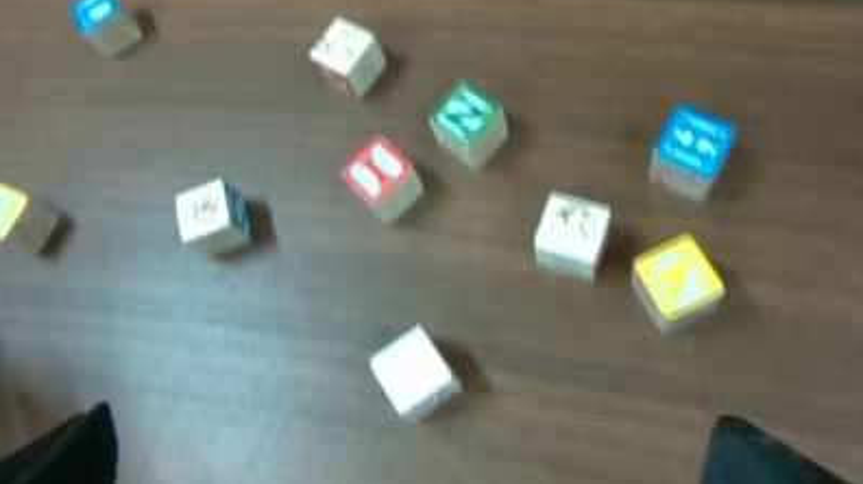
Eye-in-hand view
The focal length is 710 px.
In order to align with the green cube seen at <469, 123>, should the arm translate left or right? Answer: Right!
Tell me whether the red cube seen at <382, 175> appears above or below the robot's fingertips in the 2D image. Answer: Above.
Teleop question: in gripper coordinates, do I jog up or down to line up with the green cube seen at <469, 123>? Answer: Down.
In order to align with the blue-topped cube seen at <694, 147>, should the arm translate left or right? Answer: Right!
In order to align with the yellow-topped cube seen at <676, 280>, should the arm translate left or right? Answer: Right!
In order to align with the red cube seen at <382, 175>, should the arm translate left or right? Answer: Left!
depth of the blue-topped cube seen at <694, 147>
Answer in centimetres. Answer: About 34.2 cm.
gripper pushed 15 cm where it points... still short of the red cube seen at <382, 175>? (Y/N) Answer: Y
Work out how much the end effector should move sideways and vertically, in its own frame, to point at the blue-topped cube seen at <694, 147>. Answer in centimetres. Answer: Right 13.6 cm, down 5.2 cm.
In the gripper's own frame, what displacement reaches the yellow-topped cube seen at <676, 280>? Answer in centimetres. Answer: Right 12.1 cm, down 10.0 cm, forward 20.6 cm.
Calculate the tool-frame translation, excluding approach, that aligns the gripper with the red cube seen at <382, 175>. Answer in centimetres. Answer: Left 1.6 cm, down 7.9 cm.
